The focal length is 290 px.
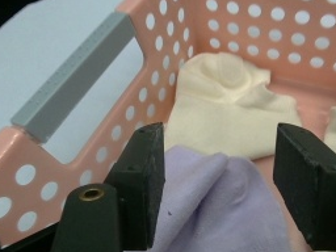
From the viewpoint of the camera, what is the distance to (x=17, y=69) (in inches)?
11.57

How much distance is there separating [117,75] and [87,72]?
0.408ft

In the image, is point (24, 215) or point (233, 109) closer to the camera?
point (24, 215)

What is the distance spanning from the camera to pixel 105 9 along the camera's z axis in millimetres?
328

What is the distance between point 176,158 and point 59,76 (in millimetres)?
71

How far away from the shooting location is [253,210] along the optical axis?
0.131 meters

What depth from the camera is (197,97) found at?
0.190 metres

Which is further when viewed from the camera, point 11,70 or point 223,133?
point 11,70

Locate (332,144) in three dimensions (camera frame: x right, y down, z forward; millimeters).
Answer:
(98, 11, 159)

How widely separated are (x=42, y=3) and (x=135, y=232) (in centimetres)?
35.9

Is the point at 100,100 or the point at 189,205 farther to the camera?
the point at 100,100

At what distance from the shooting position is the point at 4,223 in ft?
0.393

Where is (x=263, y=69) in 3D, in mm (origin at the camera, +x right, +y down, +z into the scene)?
(68, -41, 198)

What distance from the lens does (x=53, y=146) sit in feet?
0.762

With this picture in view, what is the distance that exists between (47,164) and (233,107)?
0.113m

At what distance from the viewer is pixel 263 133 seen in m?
0.171

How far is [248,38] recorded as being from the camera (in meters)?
0.192

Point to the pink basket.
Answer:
(83, 137)

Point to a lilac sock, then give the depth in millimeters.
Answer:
(209, 235), 127 millimeters
